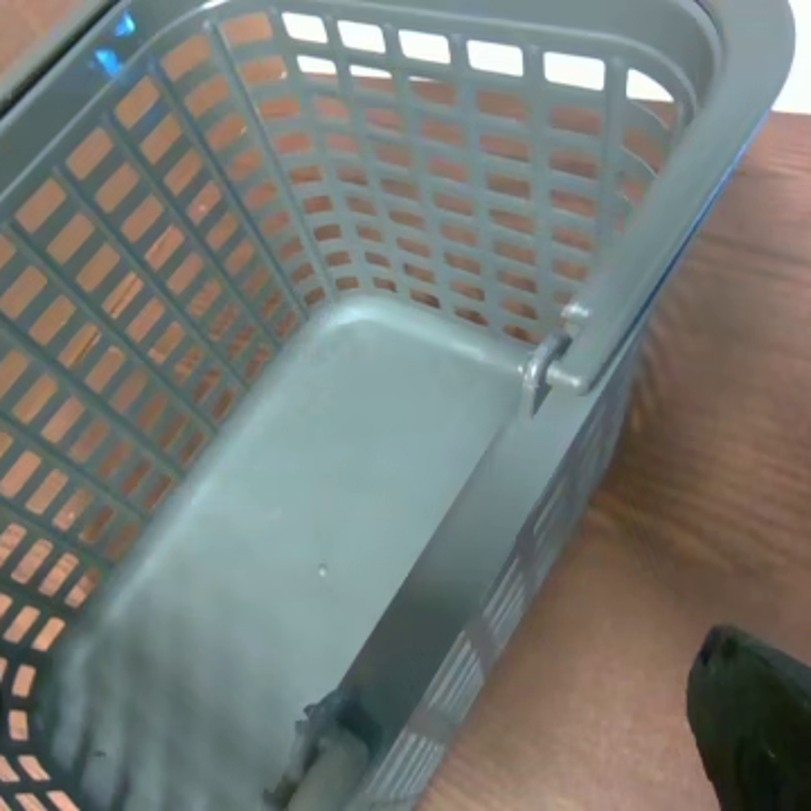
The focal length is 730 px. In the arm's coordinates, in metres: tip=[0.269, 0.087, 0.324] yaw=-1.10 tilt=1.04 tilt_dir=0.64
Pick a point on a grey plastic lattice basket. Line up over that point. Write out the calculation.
Grey plastic lattice basket: pixel (158, 429)
Where the gripper would land: (423, 733)
Offset right in the picture ≈ -0.187 m
Offset up in the picture ≈ 0.202 m
Picture right, in the arm's axes = (cos(yaw), sin(yaw)) = (cos(-1.10), sin(-1.10)) = (0.454, -0.891)
Picture up, in the arm's axes = (-sin(yaw), cos(yaw)) = (0.891, 0.454)
Move = offset right × picture right + offset up × picture up = -0.187 × (0.454, -0.891) + 0.202 × (0.891, 0.454) = (0.095, 0.258) m
New position = tip + move = (0.269, 0.087) + (0.095, 0.258) = (0.364, 0.345) m
Length of the move = √(0.095² + 0.258²) = 0.275 m
Lined up before moving (within 0.02 m)? 0.275 ≥ 0.02, so no
